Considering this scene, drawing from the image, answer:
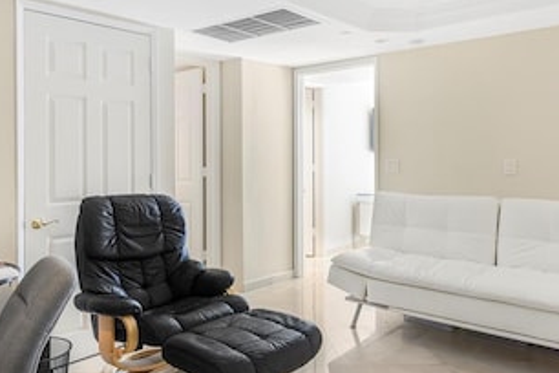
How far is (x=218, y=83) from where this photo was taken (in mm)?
5007

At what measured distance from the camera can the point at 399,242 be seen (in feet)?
13.8

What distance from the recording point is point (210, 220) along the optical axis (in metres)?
5.03

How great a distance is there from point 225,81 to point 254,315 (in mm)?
2852

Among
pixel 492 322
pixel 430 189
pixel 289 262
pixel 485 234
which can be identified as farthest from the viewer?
pixel 289 262

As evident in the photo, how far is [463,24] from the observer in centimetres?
381

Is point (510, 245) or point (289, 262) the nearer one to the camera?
point (510, 245)

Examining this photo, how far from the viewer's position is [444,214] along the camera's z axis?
4039 mm

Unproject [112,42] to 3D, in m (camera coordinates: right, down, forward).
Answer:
(-1.19, -1.02, 3.46)

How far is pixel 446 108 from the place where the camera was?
4.39 meters

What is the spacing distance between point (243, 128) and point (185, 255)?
6.11 ft

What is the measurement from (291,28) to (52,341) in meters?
2.62

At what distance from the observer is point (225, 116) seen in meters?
5.00

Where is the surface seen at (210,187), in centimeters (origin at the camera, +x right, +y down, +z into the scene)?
(-69, 0, 503)

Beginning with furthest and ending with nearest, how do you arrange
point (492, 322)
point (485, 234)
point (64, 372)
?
point (485, 234)
point (492, 322)
point (64, 372)

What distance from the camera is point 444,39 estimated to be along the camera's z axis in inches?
167

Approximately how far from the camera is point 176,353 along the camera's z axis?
235 centimetres

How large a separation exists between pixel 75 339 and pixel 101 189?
100 cm

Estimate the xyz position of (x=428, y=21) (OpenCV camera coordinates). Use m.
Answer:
(1.14, -1.29, 3.89)

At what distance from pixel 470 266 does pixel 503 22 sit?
71.0 inches

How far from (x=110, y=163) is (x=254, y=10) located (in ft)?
4.79

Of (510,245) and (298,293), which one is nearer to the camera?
(510,245)

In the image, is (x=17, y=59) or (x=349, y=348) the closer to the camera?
(x=17, y=59)
